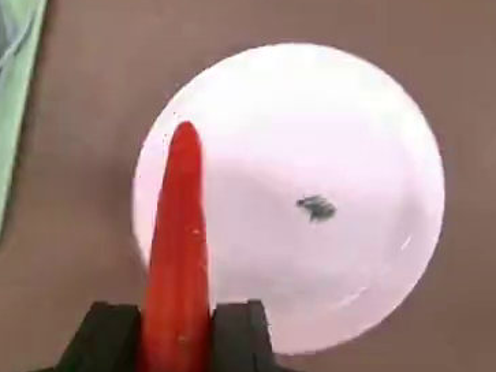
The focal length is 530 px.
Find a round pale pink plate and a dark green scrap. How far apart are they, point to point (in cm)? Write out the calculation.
Round pale pink plate: pixel (275, 279), depth ≈ 32.7 cm
Dark green scrap: pixel (319, 208), depth ≈ 32.7 cm
Offset across the image ≈ 5.2 cm
Depth offset = 32.7 − 32.7 = 0.0 cm
Total distance = √(offset across the image² + depth offset²) = √(5.2² + 0.0²) = 5.2 cm
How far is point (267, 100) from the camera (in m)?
0.32
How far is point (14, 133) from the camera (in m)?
0.31
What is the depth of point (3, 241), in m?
0.33
